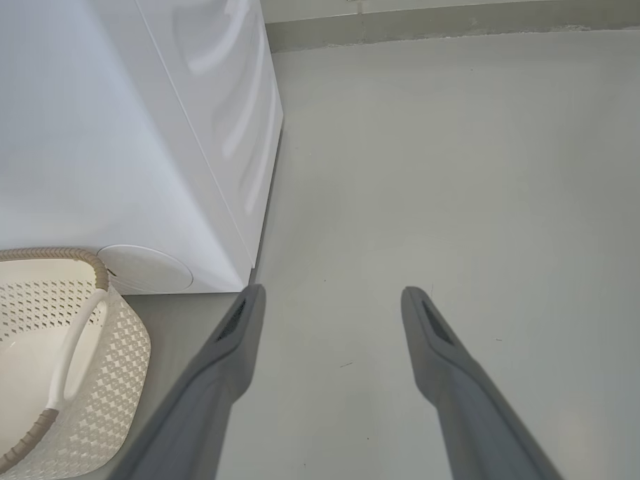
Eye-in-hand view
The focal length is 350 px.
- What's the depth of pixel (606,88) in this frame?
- 58.7 centimetres
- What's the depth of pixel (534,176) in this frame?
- 48.2 centimetres
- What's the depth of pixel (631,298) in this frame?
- 35.8 centimetres
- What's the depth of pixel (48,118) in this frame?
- 23.0 centimetres
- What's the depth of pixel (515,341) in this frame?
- 35.1 centimetres
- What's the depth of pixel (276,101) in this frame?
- 58.2 centimetres
